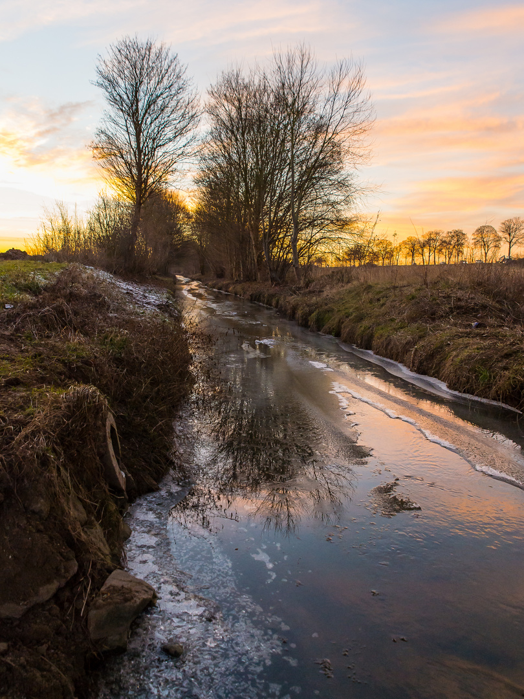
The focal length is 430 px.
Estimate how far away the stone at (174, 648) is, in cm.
218.2
